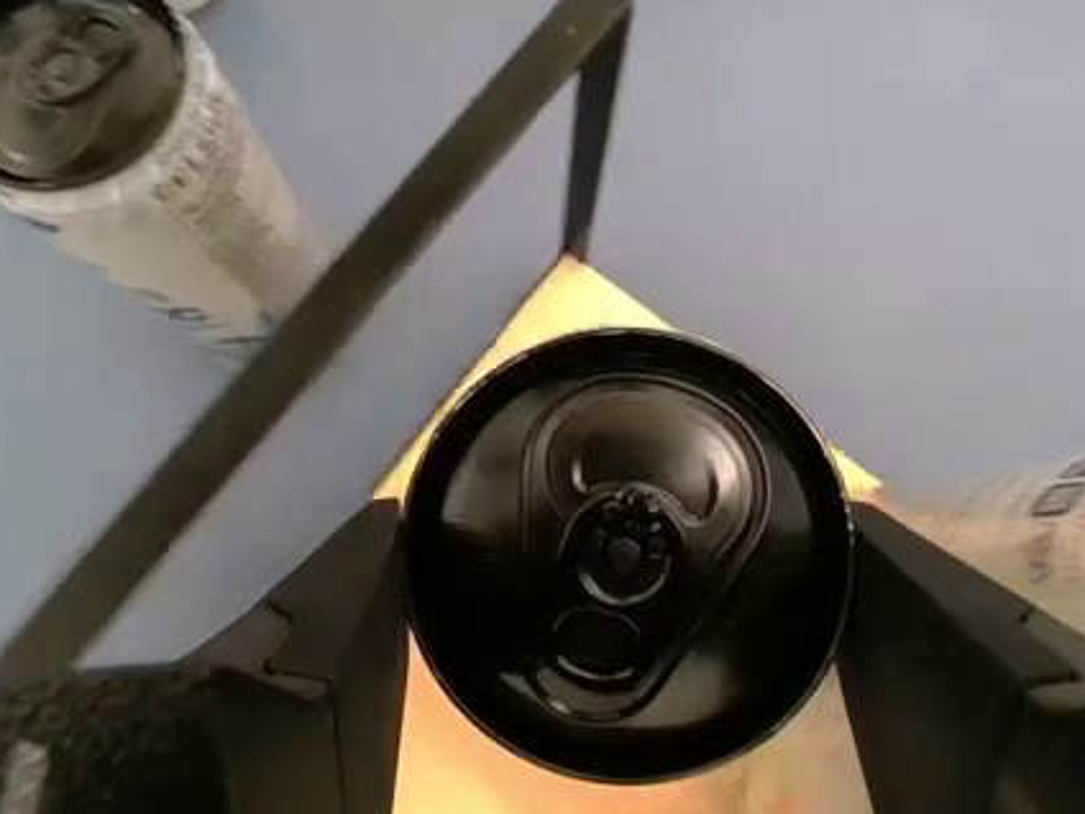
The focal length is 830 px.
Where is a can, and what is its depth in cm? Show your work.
Position in the image: (85, 108)
Edges: (56, 233), (213, 58)
Size in pixels = √((213 − 56)² + (233 − 58)²) = 235 px
True size ≈ 5.2 cm
Distance = focal length × true size / size in pixels = 830 × 5.2 / 235 = 18.4 cm
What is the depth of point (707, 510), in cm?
9.7
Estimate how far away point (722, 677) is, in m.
0.095
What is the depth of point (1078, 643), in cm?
7.1
